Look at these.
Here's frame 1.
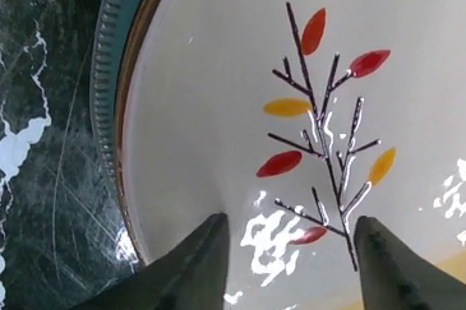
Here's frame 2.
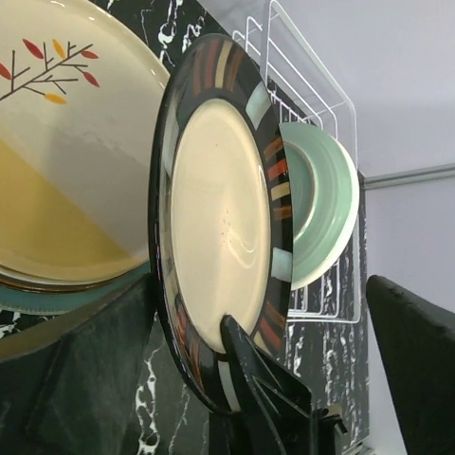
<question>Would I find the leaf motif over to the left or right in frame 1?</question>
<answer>right</answer>
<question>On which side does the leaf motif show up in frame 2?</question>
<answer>left</answer>
